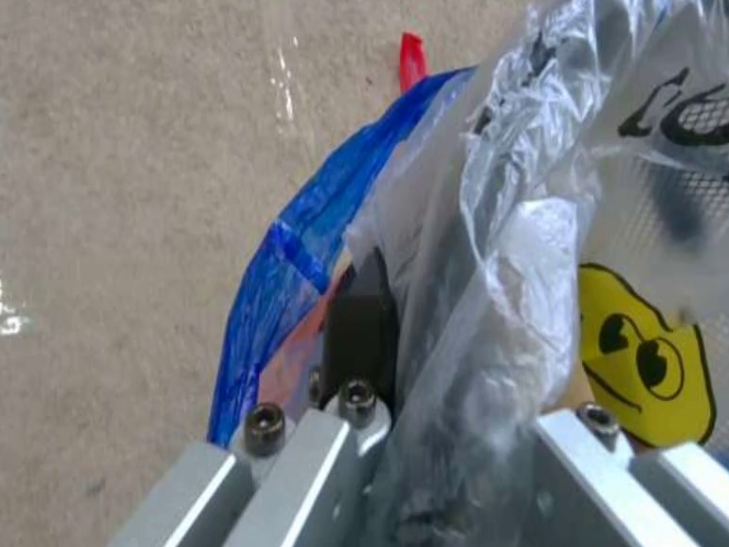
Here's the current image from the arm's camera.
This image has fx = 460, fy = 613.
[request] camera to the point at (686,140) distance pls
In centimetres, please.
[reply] 14.5 cm
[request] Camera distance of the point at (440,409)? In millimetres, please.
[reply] 96 mm
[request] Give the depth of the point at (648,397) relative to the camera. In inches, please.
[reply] 7.6 in
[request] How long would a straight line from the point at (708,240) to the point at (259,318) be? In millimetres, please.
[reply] 157 mm
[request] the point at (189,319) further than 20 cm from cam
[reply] Yes
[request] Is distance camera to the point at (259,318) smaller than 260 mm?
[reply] Yes
